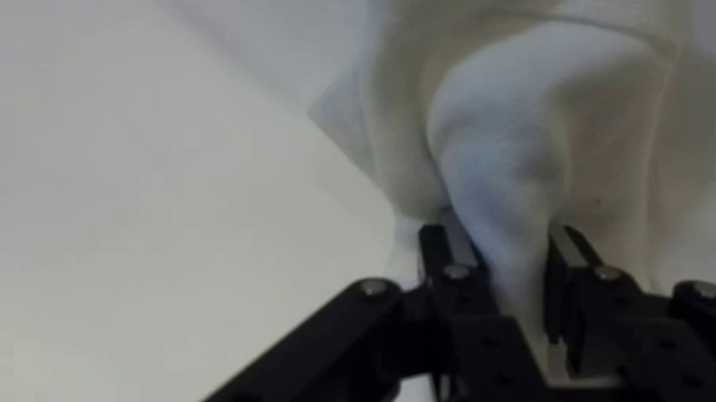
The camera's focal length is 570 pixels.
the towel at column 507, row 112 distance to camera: 6 inches
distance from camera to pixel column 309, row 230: 8 inches
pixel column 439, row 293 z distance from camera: 5 inches
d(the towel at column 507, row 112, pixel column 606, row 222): 2 inches
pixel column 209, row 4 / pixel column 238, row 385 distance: 5 inches
